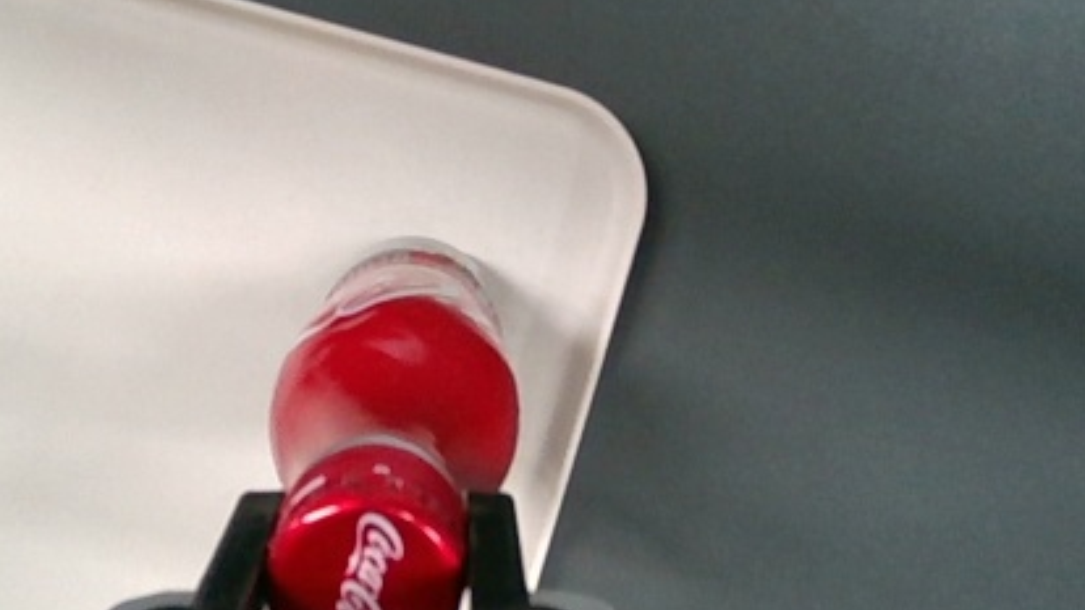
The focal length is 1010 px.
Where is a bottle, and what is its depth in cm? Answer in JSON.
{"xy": [389, 475], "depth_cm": 13.2}
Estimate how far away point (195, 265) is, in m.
0.331
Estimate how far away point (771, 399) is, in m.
0.316
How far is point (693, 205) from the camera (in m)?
0.320
